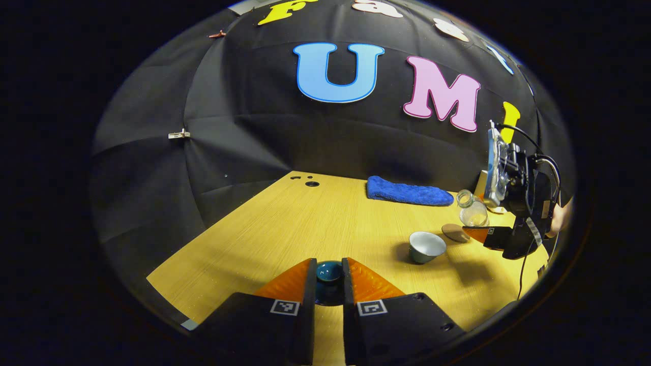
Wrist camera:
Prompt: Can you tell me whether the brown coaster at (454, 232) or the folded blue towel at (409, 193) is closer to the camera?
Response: brown coaster

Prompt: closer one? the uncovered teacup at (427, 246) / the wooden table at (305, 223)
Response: uncovered teacup

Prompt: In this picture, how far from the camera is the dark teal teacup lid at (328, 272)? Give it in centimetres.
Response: 12.0

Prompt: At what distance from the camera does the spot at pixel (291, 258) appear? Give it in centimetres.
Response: 26.6

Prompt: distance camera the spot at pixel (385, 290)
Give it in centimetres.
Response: 8.3

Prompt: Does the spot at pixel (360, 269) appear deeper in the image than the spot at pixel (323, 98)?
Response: No

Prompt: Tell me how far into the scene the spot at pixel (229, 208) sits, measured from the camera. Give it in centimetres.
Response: 69.6

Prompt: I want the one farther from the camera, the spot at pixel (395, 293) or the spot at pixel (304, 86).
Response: spot at pixel (304, 86)

